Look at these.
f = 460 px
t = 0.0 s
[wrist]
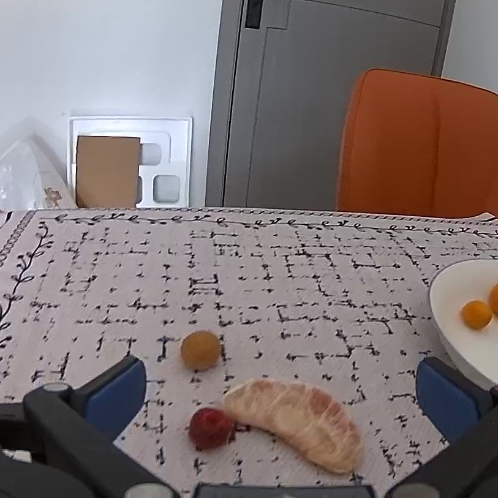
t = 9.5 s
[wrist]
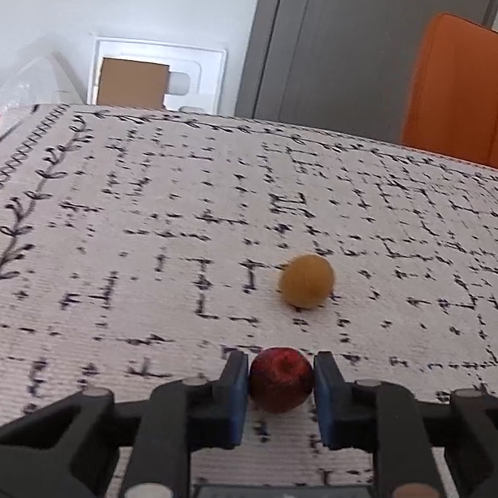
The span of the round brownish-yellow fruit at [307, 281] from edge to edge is 27 mm.
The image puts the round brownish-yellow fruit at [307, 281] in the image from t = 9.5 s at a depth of 213 mm.
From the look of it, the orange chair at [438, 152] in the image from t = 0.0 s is 839 mm from the camera.
